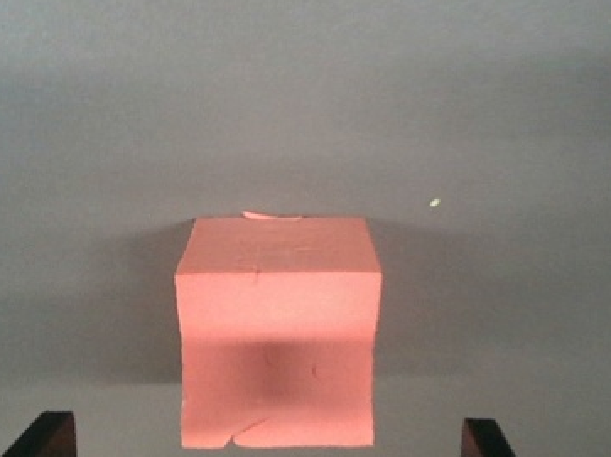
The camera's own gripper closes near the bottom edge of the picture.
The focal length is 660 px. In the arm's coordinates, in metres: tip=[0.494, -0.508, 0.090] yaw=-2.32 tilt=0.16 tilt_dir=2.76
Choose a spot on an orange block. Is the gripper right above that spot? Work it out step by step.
Orange block: at (275, 327)
Where the gripper would land: (270, 386)
Error right in the picture: about 0.002 m
Error up in the picture: about 0.020 m
Picture right, in the arm's axes = (cos(yaw), sin(yaw)) = (cos(-2.32), sin(-2.32)) = (-0.681, -0.732)
Picture up, in the arm's axes = (-sin(yaw), cos(yaw)) = (0.732, -0.681)
Move = error right * picture right + error up * picture up = 0.002 * (-0.681, -0.732) + 0.020 * (0.732, -0.681) = (0.013, -0.015) m
Goal = tip + move = (0.494, -0.508) + (0.013, -0.015) = (0.507, -0.523) m
Length of the move = sqrt(0.013^2 + (-0.015)^2) = 0.01985 m
Lined up (within 0.02 m)? 0.01985 < 0.02, so yes
